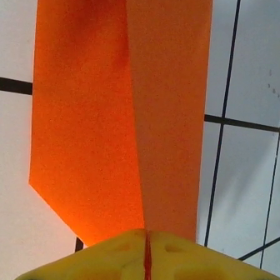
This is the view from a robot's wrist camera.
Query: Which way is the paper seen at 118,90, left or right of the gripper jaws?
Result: left
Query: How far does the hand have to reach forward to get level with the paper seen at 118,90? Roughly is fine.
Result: roughly 5 cm
